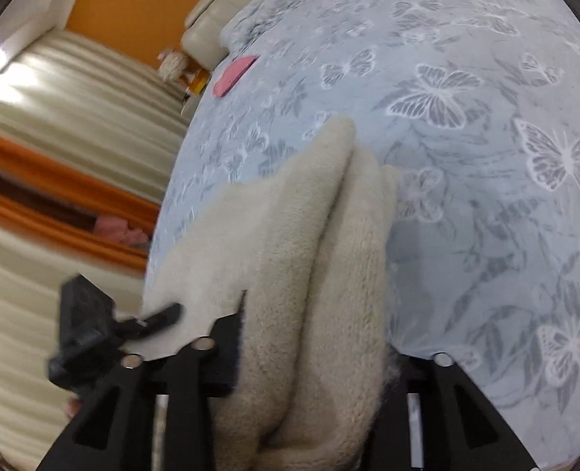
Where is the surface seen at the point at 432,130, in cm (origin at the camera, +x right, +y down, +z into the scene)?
(15.6, -11.5, 21.7)

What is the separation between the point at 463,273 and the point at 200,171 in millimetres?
689

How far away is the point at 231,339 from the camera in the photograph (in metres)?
0.080

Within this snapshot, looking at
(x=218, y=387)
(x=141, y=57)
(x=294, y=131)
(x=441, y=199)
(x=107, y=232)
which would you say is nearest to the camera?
(x=218, y=387)

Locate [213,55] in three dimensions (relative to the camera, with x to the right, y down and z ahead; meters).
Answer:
(-0.557, -1.317, 1.361)

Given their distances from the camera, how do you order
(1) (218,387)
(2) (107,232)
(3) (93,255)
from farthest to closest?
(2) (107,232), (3) (93,255), (1) (218,387)

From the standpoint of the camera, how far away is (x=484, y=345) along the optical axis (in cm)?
12.8

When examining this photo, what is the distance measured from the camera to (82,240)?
0.977 metres

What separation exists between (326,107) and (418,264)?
11.75 inches

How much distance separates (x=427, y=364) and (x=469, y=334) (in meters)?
0.124

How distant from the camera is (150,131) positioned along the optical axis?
1539 mm

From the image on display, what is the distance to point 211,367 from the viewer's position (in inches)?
2.72

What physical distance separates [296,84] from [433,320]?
51.4cm

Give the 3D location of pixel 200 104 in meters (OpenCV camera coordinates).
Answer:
(-0.511, -0.749, 1.183)

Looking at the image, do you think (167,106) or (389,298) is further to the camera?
(167,106)

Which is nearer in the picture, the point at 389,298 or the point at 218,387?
the point at 218,387

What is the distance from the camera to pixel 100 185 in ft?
3.789

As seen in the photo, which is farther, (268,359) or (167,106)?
(167,106)

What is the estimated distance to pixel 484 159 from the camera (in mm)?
168

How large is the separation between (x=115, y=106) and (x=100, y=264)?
4.002 ft

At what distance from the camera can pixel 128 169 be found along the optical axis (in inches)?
53.00

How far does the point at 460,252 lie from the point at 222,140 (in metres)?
0.646

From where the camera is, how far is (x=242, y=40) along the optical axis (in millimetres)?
1037
